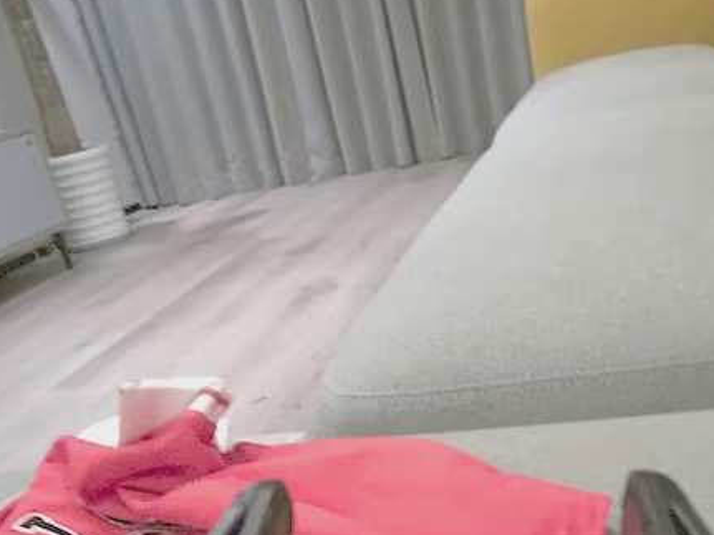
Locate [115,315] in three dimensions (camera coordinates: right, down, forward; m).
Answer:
(-0.664, 0.141, 2.363)

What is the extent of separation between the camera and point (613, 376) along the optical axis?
0.523 m

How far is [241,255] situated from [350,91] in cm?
133.6

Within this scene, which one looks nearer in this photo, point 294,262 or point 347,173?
point 294,262

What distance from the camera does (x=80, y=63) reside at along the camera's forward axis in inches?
156.91

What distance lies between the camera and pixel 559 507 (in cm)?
27.1

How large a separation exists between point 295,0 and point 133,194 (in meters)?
1.221

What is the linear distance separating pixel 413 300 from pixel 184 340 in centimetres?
138.9

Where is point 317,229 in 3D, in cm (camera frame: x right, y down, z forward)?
(-12.9, -11.9, 289.3)

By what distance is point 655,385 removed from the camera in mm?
510

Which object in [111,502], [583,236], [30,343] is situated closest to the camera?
[111,502]

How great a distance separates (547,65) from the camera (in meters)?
2.744

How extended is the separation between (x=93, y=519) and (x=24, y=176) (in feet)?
9.274

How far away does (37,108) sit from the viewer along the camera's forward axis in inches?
139.44

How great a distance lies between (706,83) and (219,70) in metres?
2.718

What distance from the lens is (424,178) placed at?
3.389 m

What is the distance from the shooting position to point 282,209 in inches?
134.91

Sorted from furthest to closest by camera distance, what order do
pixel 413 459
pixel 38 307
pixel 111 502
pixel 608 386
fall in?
pixel 38 307, pixel 608 386, pixel 111 502, pixel 413 459

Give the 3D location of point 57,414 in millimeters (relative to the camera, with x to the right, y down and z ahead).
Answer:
(-608, 303, 1709)

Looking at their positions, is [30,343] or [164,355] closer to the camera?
[164,355]

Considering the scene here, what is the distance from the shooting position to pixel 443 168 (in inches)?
138.95

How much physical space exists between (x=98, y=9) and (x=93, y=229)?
3.695 feet

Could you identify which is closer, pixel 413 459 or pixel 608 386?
pixel 413 459
